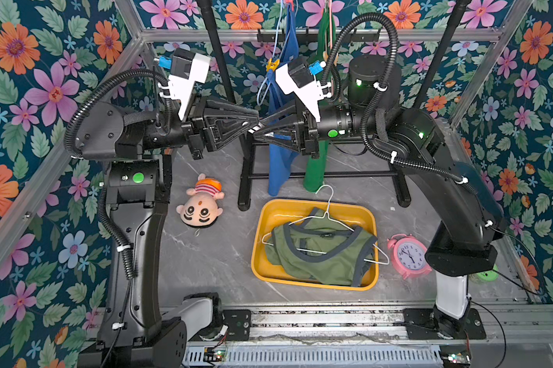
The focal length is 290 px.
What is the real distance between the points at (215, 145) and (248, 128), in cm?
5.5
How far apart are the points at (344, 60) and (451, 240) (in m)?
0.751
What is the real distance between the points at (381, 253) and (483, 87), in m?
0.752
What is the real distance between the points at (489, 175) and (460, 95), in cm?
33.8
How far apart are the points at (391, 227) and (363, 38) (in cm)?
62.3
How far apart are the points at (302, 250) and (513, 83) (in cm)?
85.8
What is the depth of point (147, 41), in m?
0.953
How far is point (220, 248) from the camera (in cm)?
89.3
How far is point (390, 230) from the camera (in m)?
0.925
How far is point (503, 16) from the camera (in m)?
0.920
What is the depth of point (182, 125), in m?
0.390
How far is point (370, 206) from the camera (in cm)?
98.2
